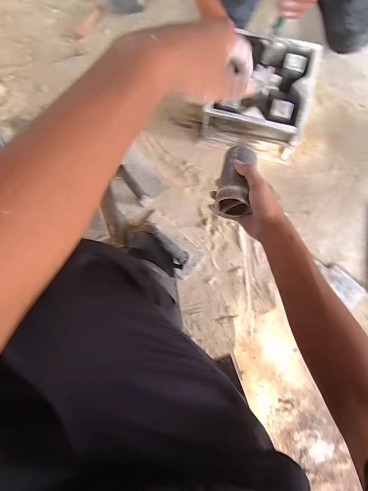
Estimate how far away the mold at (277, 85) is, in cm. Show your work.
Edges: (284, 38), (254, 149)
True span ~ 28.2 cm
Span in the image = sqrt((284 - 254)**2 + (149 - 38)**2) = 115 px
Focal length ~ 280 px
Distance = focal length * true span / span in the image = 280 * 28.2 / 115 = 68.7 cm
